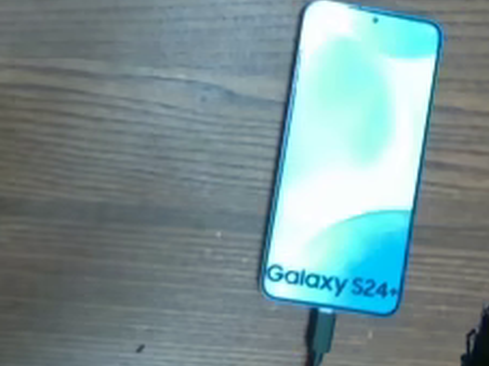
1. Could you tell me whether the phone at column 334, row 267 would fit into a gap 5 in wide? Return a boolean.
true
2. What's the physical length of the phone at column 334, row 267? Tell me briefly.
Probably 6.2 in.
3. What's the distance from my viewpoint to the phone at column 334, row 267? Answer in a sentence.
It's roughly 14.4 in from the lens.
